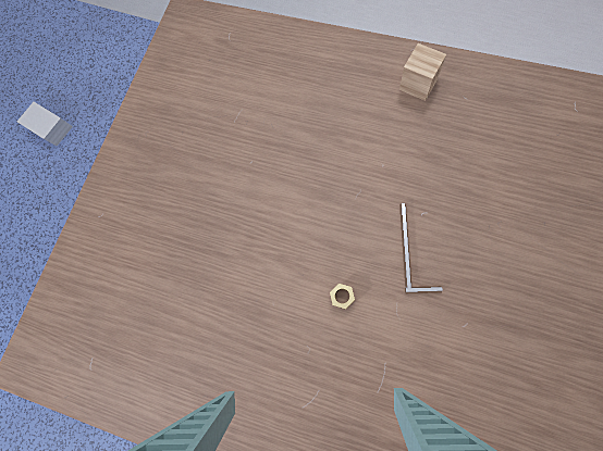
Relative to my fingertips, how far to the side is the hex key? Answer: Right: 75 mm
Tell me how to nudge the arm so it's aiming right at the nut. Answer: Right: 17 mm; up: 36 mm
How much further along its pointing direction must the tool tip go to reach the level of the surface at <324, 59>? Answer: ~187 mm
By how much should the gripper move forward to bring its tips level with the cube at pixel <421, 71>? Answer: ~142 mm
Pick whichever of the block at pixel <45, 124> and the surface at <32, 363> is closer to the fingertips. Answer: The surface at <32, 363>
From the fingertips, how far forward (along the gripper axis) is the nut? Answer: ~118 mm
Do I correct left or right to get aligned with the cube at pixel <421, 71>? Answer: Right
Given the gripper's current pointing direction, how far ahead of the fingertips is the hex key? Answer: ~125 mm
